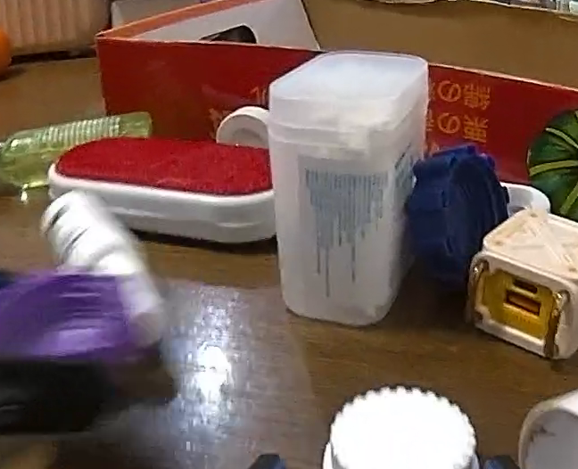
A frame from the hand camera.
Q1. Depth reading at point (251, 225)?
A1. The depth is 273 millimetres.

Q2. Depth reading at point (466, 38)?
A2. The depth is 495 millimetres.

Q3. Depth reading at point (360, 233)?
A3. The depth is 212 millimetres.

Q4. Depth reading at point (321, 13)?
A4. The depth is 543 millimetres.

